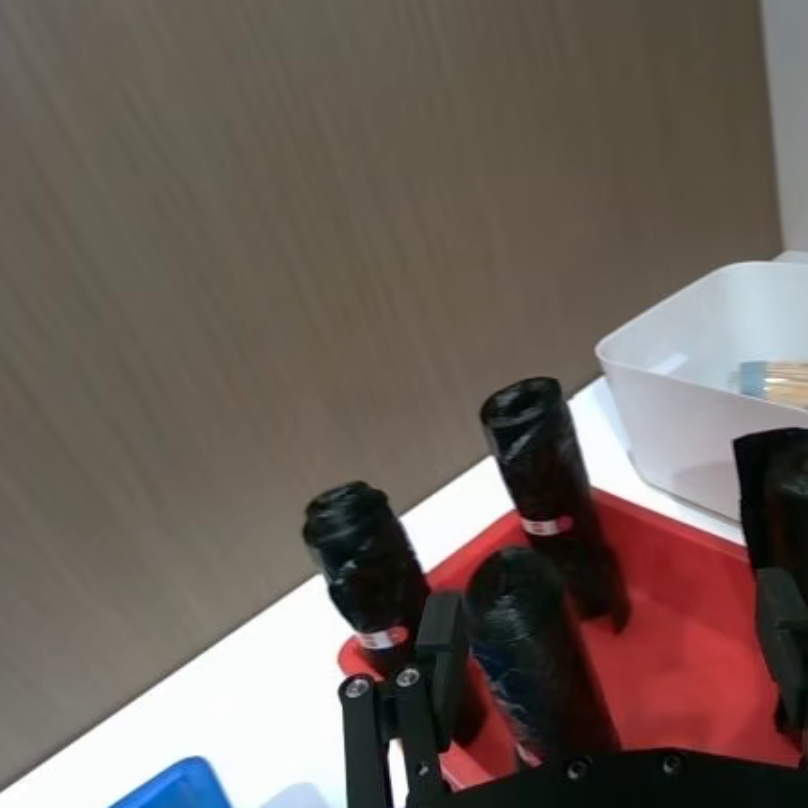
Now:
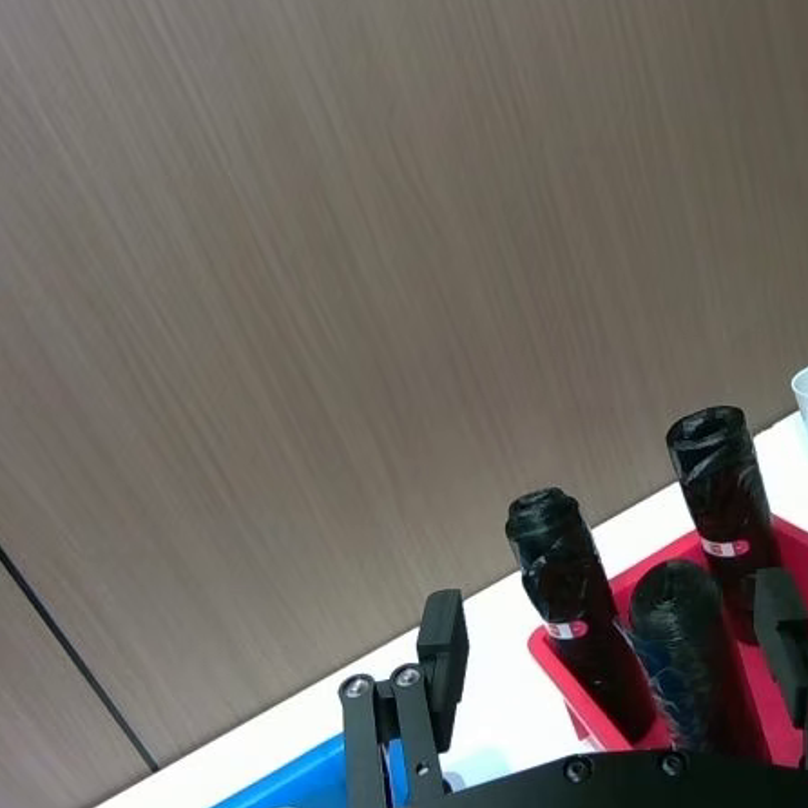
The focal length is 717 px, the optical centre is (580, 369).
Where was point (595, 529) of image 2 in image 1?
[403, 522]
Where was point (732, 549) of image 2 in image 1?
[555, 527]
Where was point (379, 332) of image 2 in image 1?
[118, 313]
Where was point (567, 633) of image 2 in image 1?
[385, 641]
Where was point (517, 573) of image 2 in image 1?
[311, 578]
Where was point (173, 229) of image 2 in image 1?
out of view
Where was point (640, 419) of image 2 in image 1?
[439, 398]
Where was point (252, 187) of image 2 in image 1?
out of view
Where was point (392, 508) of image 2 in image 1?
[150, 523]
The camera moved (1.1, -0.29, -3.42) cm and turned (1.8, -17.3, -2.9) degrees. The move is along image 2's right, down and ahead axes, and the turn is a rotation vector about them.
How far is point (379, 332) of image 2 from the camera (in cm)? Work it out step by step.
Same point in image 1: (118, 313)
Lens distortion: small
With the camera's turn undone = (118, 313) rotated by (-1.8, 17.3, 2.9) degrees = (384, 326)
Disparity in y = 326 − 332 = -6 px, too small to triangulate
Depth ≈ 53.3 cm
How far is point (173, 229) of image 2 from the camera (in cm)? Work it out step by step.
Same point in image 1: out of view, so can't triangulate
Depth ≈ 46.3 cm
